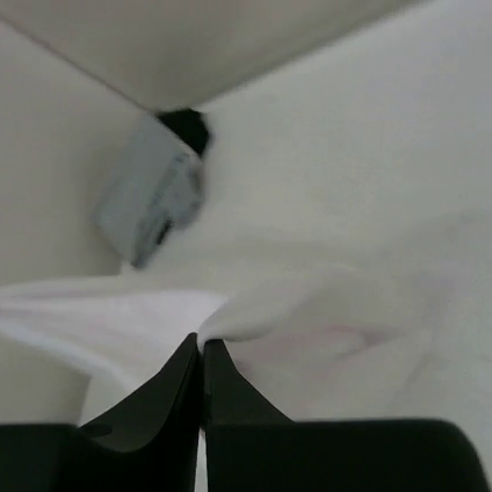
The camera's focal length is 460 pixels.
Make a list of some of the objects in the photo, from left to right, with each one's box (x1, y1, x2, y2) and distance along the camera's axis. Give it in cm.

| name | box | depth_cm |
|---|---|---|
| gray box | [93, 115, 203, 267] | 74.5 |
| black object | [157, 108, 211, 157] | 77.0 |

